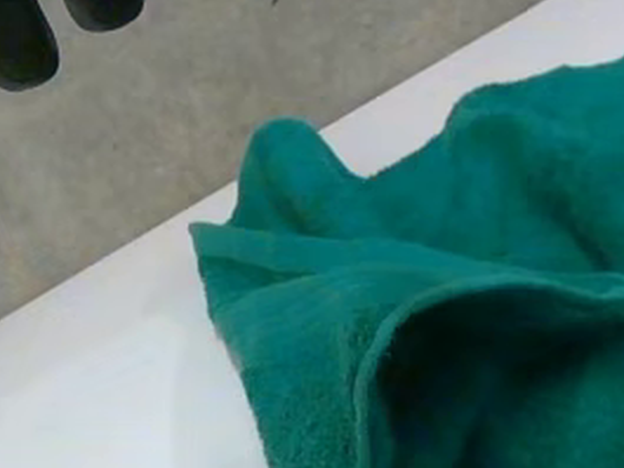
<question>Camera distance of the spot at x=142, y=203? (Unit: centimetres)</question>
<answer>about 71.7 cm</answer>
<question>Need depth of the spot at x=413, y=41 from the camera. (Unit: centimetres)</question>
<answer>about 71.3 cm</answer>
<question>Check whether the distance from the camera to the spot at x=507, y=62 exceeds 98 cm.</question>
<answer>no</answer>
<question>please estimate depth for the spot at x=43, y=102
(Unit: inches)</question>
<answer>about 26.8 in</answer>
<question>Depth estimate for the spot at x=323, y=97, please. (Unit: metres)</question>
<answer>about 0.714 m</answer>
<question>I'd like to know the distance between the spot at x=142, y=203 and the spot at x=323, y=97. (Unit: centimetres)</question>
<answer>about 16.0 cm</answer>
